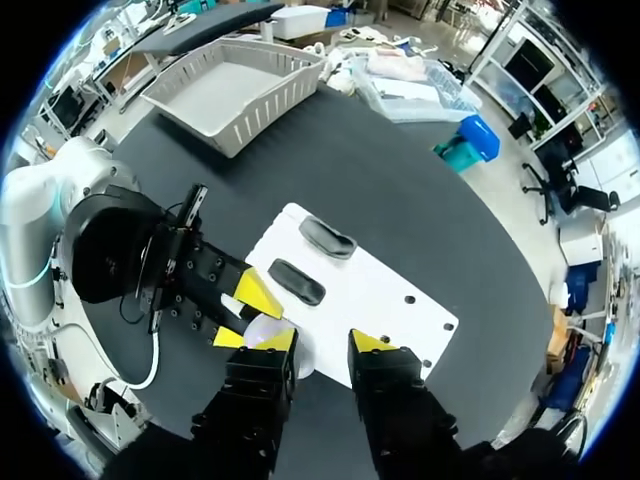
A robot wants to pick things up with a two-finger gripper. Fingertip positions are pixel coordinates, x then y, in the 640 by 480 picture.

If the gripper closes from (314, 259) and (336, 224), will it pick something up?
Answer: Yes

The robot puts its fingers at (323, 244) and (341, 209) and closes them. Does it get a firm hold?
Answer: No

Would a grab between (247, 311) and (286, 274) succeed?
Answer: No

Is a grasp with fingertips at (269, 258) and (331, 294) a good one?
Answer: Yes

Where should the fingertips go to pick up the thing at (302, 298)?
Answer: [[284, 299], [308, 265]]

